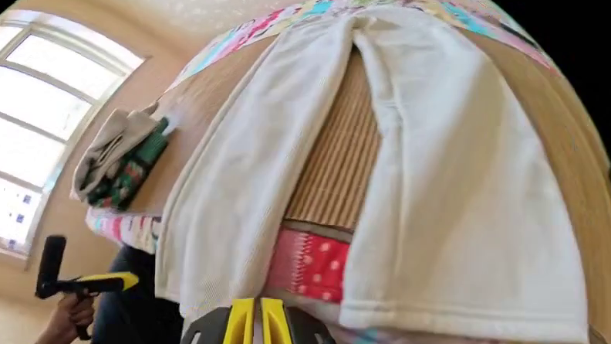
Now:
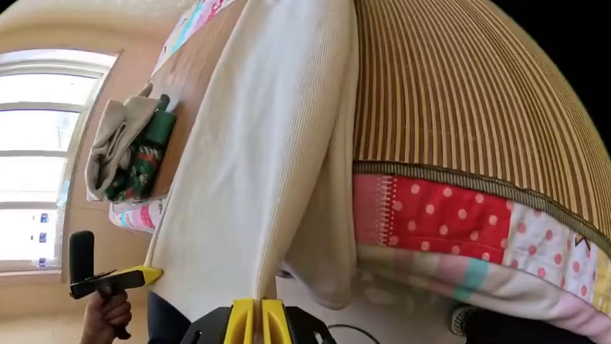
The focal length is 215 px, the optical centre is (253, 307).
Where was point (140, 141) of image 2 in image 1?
[131, 155]
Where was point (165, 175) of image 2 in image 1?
[143, 195]
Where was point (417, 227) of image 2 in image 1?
[322, 279]
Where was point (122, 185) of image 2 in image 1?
[103, 192]
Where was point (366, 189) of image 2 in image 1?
[285, 242]
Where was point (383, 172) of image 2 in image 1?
[301, 230]
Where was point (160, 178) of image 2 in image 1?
[138, 196]
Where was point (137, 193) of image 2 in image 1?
[115, 204]
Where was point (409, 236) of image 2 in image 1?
[314, 287]
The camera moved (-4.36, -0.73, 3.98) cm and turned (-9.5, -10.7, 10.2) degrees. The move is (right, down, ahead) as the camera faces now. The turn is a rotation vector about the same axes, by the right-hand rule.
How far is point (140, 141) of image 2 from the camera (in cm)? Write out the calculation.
In image 1: (131, 155)
Lens distortion: too large to triangulate
Depth by eye: about 41.5 cm
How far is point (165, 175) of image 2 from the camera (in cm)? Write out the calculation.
In image 1: (143, 195)
Lens distortion: too large to triangulate
Depth by eye: about 43.3 cm
